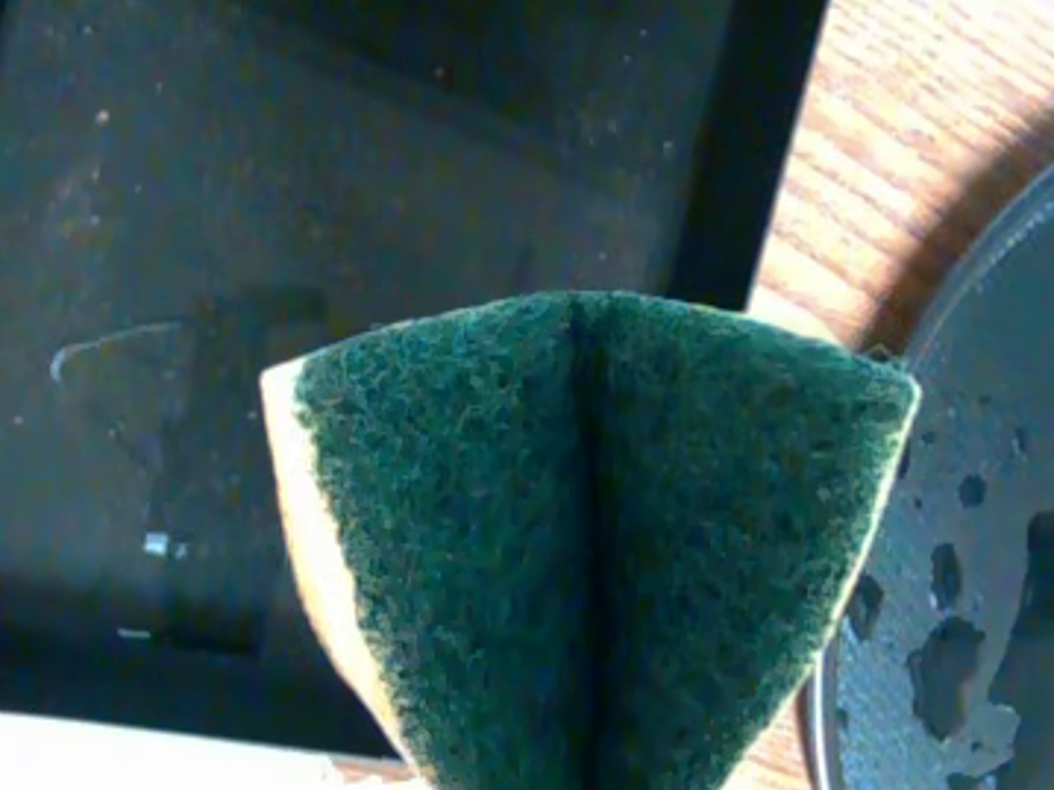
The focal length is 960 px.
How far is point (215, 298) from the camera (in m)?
0.23
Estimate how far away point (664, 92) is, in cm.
26.4
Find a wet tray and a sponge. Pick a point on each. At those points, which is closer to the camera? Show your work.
Wet tray: at (253, 136), depth ≈ 23.3 cm
Sponge: at (585, 468), depth ≈ 8.2 cm
Comparison: 8.2 < 23.3
Answer: sponge
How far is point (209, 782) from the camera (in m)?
0.25
